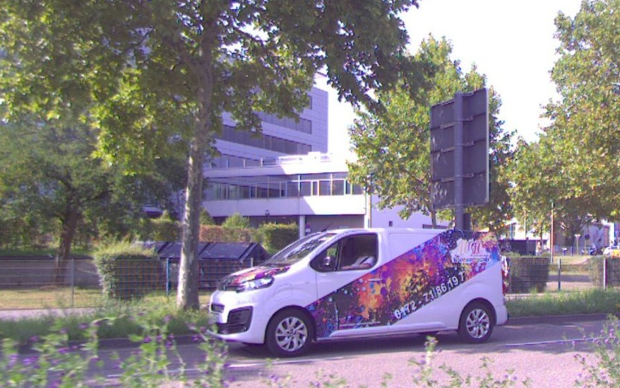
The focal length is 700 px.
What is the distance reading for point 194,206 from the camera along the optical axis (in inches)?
588

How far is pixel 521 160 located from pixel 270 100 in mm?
19116

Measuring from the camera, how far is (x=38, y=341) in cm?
1161

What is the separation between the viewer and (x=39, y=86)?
49.2 feet

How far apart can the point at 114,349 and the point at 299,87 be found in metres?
10.2

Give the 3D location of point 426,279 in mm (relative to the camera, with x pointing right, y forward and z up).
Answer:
(1895, 11114, -1325)

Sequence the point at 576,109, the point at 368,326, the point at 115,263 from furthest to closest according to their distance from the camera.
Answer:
1. the point at 576,109
2. the point at 115,263
3. the point at 368,326

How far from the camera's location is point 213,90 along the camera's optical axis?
17709 mm

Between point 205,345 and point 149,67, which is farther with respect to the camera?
point 149,67

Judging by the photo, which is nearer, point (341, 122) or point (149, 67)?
point (149, 67)

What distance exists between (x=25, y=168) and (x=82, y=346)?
16.4m

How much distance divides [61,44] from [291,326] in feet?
23.2

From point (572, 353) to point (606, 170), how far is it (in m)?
23.6

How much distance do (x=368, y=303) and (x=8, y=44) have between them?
26.4 feet

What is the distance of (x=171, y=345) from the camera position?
11249 millimetres

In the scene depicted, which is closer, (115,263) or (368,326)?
(368,326)

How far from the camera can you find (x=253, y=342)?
37.7ft

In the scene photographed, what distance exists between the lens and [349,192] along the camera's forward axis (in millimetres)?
75057

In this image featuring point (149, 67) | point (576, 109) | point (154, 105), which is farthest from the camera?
point (576, 109)

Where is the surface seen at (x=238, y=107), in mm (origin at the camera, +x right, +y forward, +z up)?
(-1771, 18842, 2127)

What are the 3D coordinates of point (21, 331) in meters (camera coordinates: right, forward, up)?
(-4.35, 11.63, -2.05)

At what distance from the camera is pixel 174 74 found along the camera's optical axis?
15785 mm

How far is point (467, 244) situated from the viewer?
37.8ft
